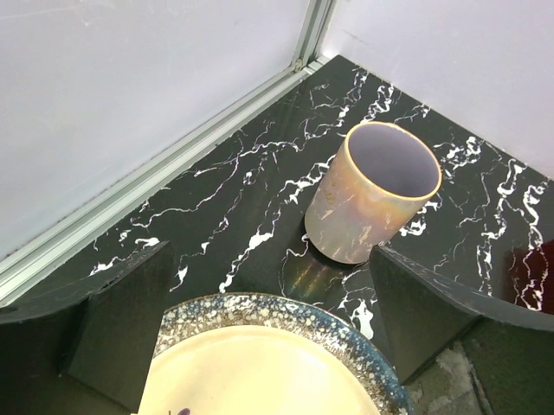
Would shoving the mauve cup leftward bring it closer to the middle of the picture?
Yes
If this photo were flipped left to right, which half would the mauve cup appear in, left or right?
Left
